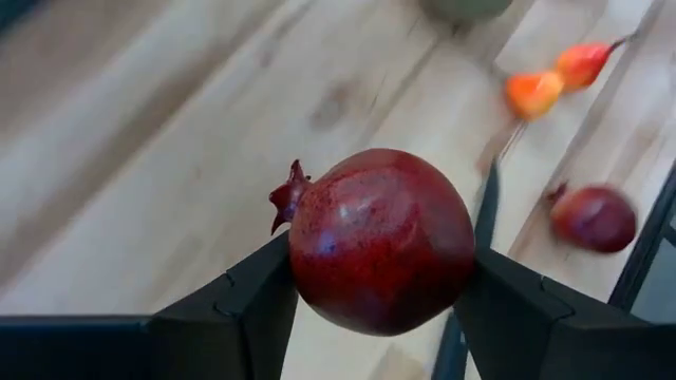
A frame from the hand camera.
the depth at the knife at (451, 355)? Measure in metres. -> 0.211 m
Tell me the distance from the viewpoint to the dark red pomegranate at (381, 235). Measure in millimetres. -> 71 mm
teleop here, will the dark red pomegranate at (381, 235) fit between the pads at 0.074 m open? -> yes
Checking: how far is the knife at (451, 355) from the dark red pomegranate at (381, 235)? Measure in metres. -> 0.178 m
